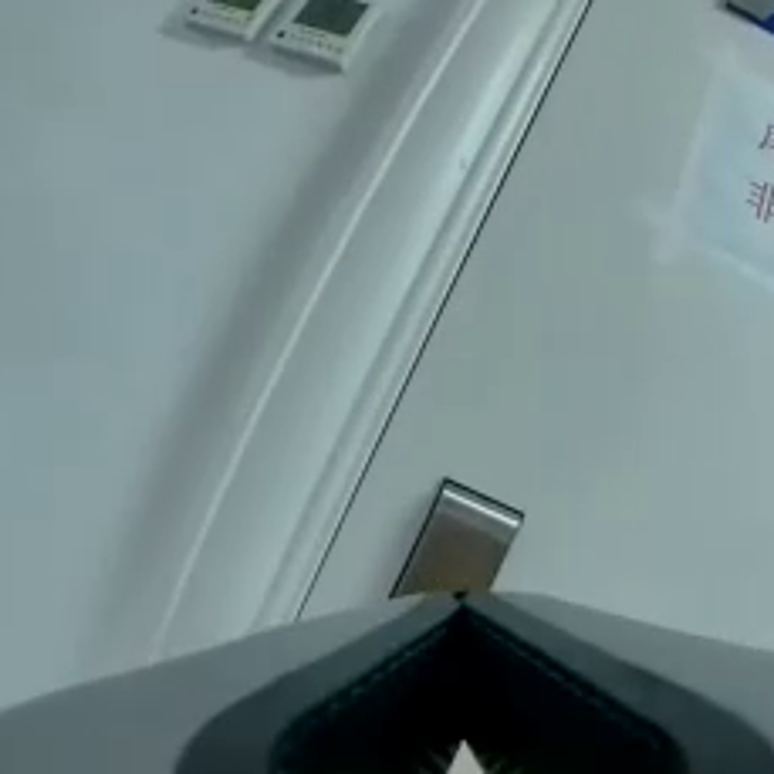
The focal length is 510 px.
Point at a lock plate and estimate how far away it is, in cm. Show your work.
Position in the image: (454, 535)
Endpoints: (416, 534), (499, 572)
Size in pixels = √((499 - 416)² + (572 - 534)²) = 91 px
Actual size ≈ 7.4 cm
Distance from the camera = focal length × actual size / size in pixels = 510 × 7.4 / 91 = 41.5 cm
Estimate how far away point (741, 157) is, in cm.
45.0
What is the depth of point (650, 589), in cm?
38.9
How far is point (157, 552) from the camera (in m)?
0.384
